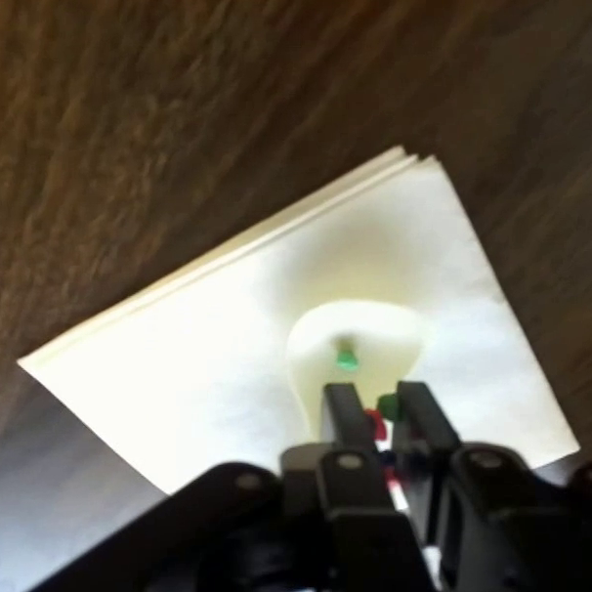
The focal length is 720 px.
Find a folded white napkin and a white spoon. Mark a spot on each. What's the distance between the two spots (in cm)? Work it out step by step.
Folded white napkin: pixel (190, 391), depth: about 21.3 cm
White spoon: pixel (360, 320), depth: about 19.3 cm
Gap across the image: about 5.2 cm
Depth gap = 21.3 - 19.3 = 2.0 cm
Total distance = sqrt(gap across the image^2 + depth gap^2) = sqrt(5.2^2 + 2.0^2) = 5.6 cm
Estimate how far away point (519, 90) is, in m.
0.152
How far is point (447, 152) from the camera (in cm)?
16.2
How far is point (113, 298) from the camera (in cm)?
19.0
